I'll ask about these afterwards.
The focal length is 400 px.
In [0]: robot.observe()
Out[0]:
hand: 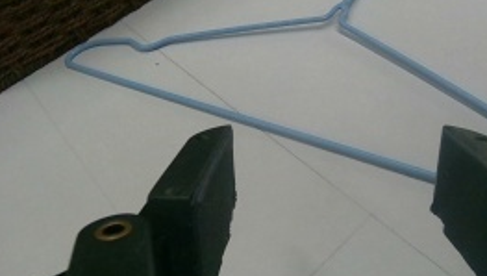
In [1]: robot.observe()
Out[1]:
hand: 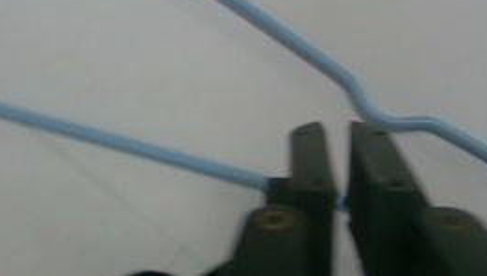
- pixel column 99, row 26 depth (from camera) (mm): 190
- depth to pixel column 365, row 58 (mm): 162
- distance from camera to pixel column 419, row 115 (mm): 149
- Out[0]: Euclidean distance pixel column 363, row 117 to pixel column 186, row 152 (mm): 160
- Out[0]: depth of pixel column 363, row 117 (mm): 228
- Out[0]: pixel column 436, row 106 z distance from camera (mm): 218
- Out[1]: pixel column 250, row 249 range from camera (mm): 63
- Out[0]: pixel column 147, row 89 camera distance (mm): 296
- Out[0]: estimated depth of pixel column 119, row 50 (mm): 340
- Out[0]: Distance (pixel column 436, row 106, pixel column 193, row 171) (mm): 183
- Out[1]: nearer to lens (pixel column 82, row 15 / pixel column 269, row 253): pixel column 269, row 253
